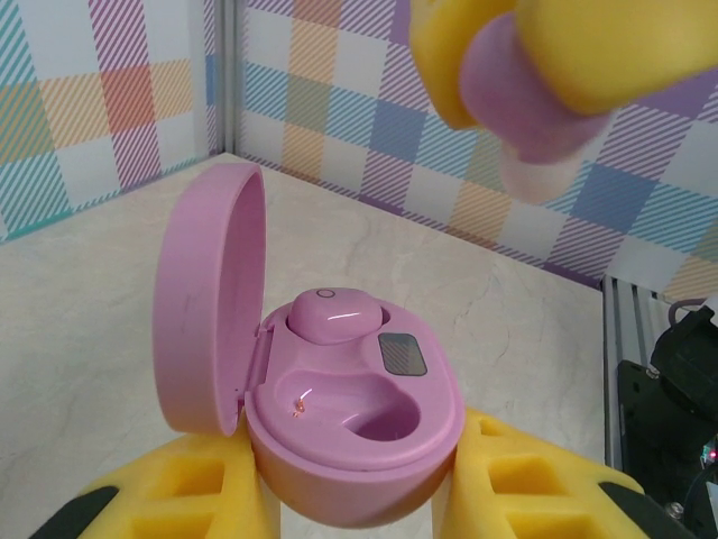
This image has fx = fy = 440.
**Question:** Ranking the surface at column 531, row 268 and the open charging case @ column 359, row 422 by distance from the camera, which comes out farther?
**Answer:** The surface at column 531, row 268

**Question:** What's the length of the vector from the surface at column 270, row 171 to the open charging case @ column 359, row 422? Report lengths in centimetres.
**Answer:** About 78.8 centimetres

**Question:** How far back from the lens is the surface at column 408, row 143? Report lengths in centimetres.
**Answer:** About 75.2 centimetres

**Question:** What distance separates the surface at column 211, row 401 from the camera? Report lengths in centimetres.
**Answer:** About 6.4 centimetres

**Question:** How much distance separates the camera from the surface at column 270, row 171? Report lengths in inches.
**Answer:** About 32.2 inches

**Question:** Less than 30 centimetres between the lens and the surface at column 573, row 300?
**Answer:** No

